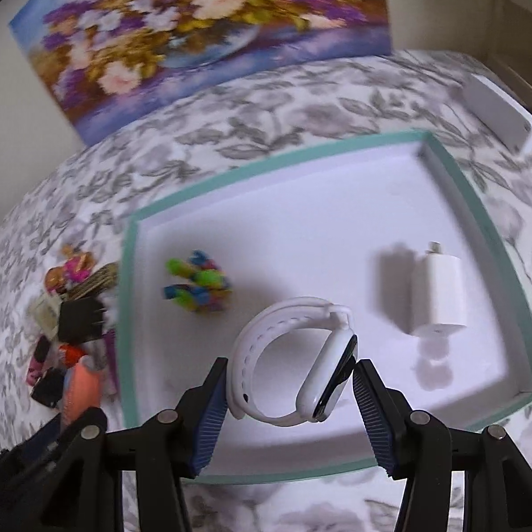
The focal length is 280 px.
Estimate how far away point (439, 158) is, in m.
0.19
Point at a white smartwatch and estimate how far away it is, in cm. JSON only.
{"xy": [324, 385], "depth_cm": 10.0}
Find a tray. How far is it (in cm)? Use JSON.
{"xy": [333, 221], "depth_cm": 21.0}
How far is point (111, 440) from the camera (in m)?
0.07
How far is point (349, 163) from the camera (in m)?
0.22
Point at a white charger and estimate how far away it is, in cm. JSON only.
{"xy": [437, 276], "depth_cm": 13.9}
